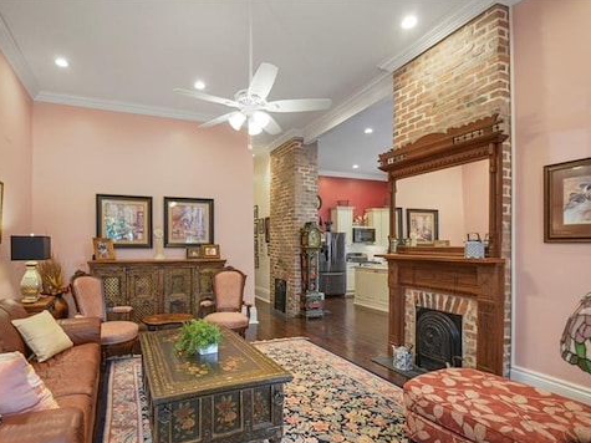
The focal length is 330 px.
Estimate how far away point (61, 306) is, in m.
4.16
